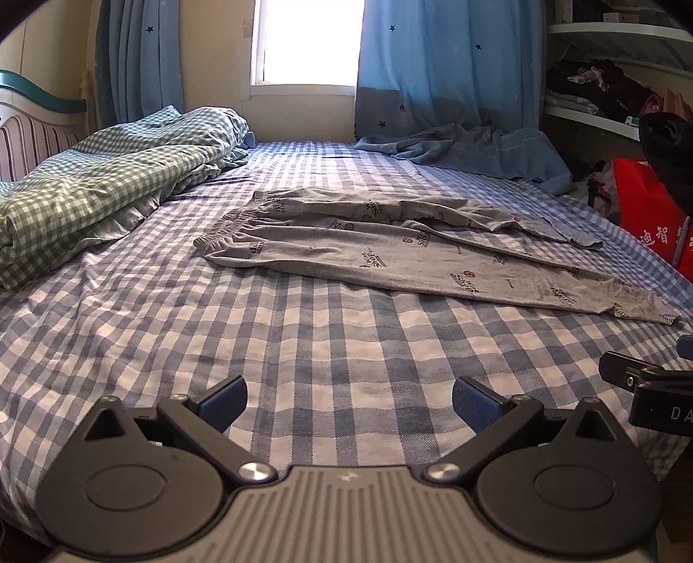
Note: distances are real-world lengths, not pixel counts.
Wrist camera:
Could you work out the distance between point (478, 393) and point (150, 69)? Reply in plain English.

Close to 62.1 inches.

Next: depth of point (147, 94) minus depth of point (478, 393). Reply in plain English.

Roughly 33.3 inches.

Is point (179, 252) more distant from the camera than 26 inches?

no

Tell which is farther away: point (301, 31) or point (150, 69). Reply in plain English.

point (301, 31)

